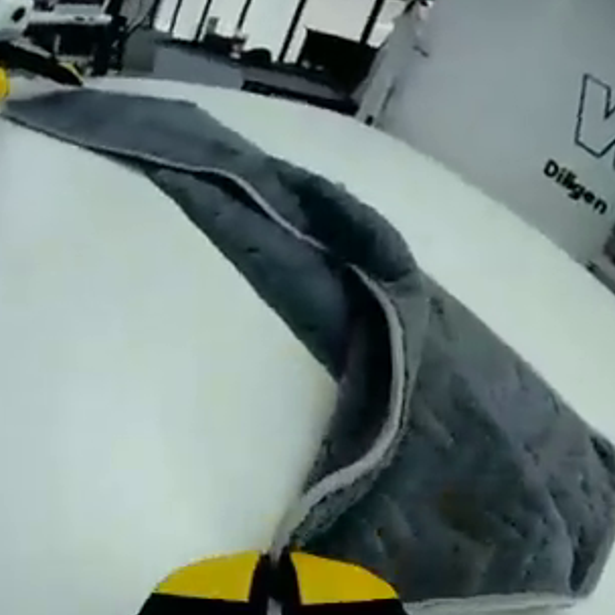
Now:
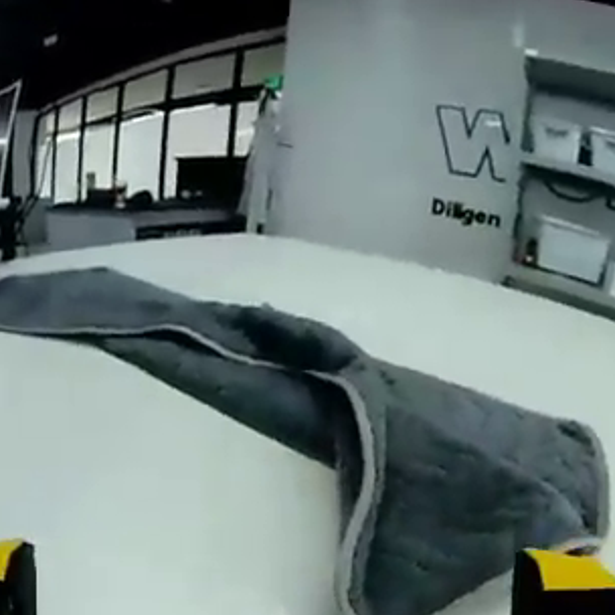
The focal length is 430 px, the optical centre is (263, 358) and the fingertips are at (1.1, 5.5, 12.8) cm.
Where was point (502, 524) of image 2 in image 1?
[486, 534]
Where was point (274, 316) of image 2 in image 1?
[339, 195]
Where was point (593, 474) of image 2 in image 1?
[609, 511]
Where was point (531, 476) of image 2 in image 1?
[542, 486]
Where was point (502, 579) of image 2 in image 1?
[458, 599]
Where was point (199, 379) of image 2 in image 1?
[234, 235]
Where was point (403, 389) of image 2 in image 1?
[451, 325]
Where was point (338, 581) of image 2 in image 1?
[286, 520]
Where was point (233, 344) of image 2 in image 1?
[284, 210]
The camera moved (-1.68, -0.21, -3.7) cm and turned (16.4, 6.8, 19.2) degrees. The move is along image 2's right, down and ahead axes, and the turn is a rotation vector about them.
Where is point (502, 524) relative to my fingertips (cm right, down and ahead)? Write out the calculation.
In image 1: (486, 534)
Lens distortion: too large to triangulate
Depth by eye ≈ 17.8 cm
Right of the camera ≈ 11.8 cm
Down from the camera ≈ 8.3 cm
Offset = (right, down, depth) − fingertips = (11.8, 8.3, 17.8) − (1.1, 5.5, 12.8) = (10.7, 2.8, 5.0) cm
Between the fingers? no
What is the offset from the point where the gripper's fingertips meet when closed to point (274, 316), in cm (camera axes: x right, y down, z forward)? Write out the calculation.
In image 1: (339, 195)
Lens distortion: small
Corrected for the turn = (339, 195) rotated by (-16.4, -6.8, -19.2) degrees = (251, 318)
Shift in x = 251 − 274 = -23 px
Pixels from centre = 251 − 263 = -12 px
Depth = (focal length × move right − pixels from centre × move ahead) / shift = (430 × (-1.68) − (-12) × (-3.7)) / (-23) = (-722.4 − 44.4) / (-23) = -766.8 / (-23) = 33.3 cm
Right of the camera = (x − centre x) × depth / focal length = (274 − 263) × 33.3 / 430 = 0.9 cm
Down from the camera = (y − centre y) × depth / focal length = (316 − 358) × 33.3 / 430 = -3.3 cm
Offset = (right, down, depth) − fingertips = (0.9, -3.3, 33.3) − (1.1, 5.5, 12.8) = (-0.2, -8.8, 20.5) cm
Between the fingers? no
